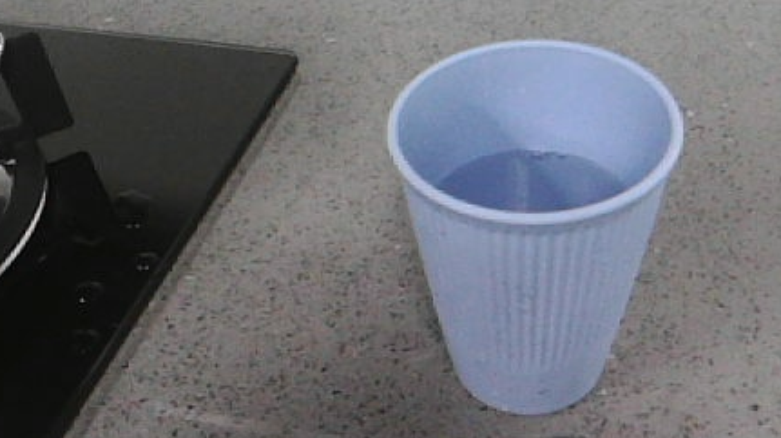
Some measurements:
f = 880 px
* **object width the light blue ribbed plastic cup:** 2.9 inches.
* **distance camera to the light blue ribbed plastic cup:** 8.6 inches.
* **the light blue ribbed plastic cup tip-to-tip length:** 4.5 inches.
